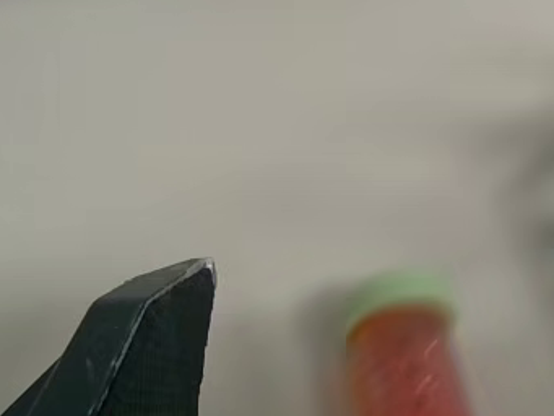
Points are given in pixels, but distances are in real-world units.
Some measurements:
Can you estimate how far the spot at (371, 358) is from the spot at (447, 311)? -> about 43 mm
How far is the spot at (384, 306) from me, looking through this camera? -> about 187 mm
How far is the spot at (371, 358) from where the picture was taken? -> about 176 mm
How far is the spot at (132, 379) located from the spot at (384, 306)? -> about 126 mm
Tell me the distance between the camera and the spot at (132, 379). -> about 70 mm
